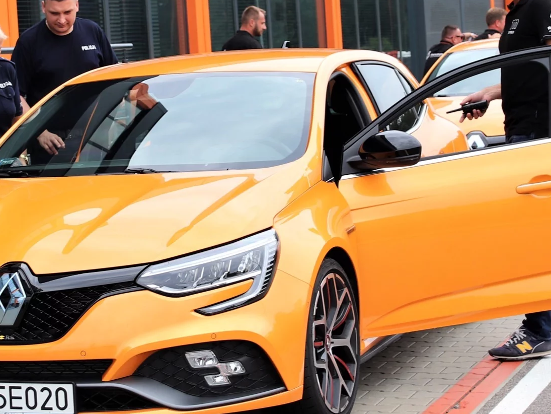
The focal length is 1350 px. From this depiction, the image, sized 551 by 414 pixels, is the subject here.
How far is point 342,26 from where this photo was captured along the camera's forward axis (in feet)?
85.3

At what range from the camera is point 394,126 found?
7.11 metres

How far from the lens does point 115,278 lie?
5.02m

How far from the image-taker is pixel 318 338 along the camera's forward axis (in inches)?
219

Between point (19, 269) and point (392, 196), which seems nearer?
point (19, 269)

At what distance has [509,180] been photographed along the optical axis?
639 centimetres

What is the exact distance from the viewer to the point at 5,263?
510cm

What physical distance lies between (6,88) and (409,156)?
2.83 meters

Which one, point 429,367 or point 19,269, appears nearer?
point 19,269

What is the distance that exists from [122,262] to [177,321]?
300mm

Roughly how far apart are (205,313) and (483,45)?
8711mm

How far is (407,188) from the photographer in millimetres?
6168

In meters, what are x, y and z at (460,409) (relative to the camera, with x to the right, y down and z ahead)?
(0.78, 0.86, 5.97)

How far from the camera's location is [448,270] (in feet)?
20.5

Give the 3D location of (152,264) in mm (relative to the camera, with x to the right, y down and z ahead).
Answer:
(-459, 213, 5044)

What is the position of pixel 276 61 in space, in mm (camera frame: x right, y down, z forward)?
(4, -715, 6666)

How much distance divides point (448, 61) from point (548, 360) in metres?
6.83

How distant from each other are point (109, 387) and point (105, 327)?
222mm

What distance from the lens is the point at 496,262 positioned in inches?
250

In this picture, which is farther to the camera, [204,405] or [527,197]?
[527,197]

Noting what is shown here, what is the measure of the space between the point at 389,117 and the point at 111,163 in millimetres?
1268
